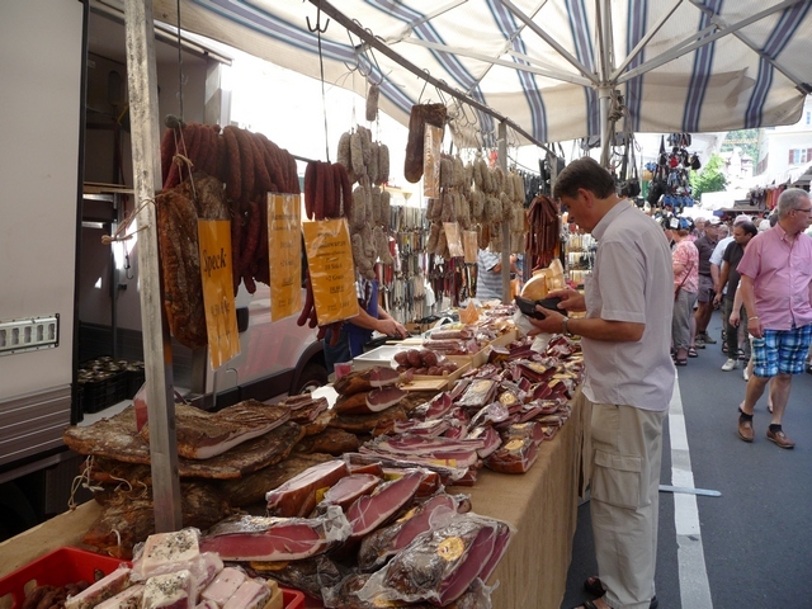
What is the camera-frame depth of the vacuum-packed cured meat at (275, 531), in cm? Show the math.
Opposite edges: (200, 545), (350, 529)
Real size across the line of sight ≈ 27.8 cm
Apparent size = √((350 - 200)² + (545 - 529)²) = 151 px
Focal length ≈ 660 px
Distance = focal length · real size / apparent size = 660 · 27.8 / 151 = 121.5 cm
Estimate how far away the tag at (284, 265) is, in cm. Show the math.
Opposite edges: (284, 193), (284, 318)
Real size across the line of sight ≈ 29.3 cm
Apparent size = 318 - 193 = 125 px
Distance = focal length · real size / apparent size = 660 · 29.3 / 125 = 154.7 cm
